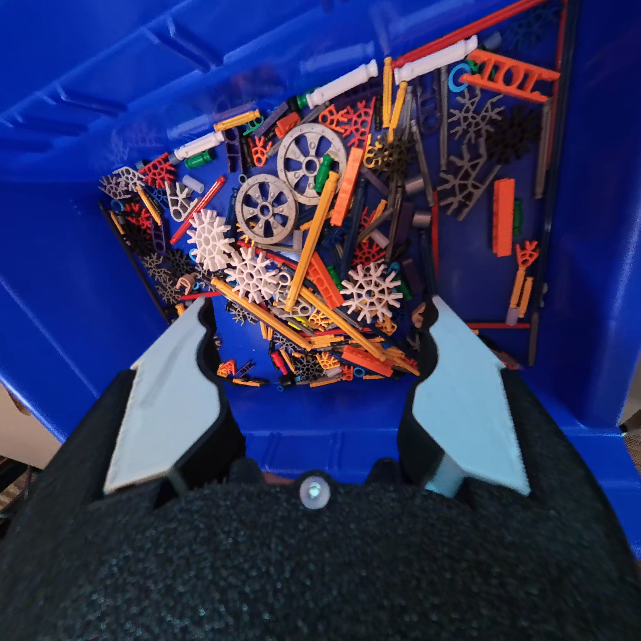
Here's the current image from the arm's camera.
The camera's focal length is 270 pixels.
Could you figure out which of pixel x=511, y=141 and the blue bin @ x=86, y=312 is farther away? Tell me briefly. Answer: The blue bin @ x=86, y=312 is the more distant one.
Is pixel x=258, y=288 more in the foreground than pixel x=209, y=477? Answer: no
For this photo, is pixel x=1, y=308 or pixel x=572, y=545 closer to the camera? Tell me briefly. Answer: I'd say pixel x=572, y=545.
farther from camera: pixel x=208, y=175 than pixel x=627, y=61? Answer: yes
